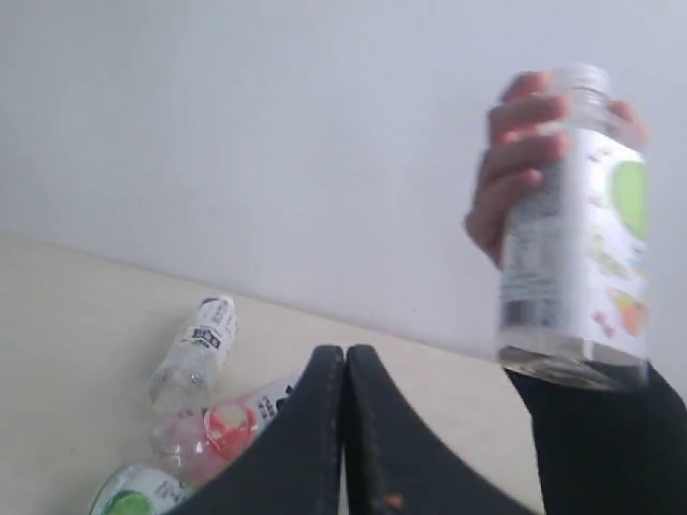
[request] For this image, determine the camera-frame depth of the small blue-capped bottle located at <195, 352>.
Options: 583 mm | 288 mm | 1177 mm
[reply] 583 mm
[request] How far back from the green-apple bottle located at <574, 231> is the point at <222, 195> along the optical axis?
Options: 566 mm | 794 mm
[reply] 566 mm
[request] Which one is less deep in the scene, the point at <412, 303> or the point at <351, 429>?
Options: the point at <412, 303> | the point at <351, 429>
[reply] the point at <351, 429>
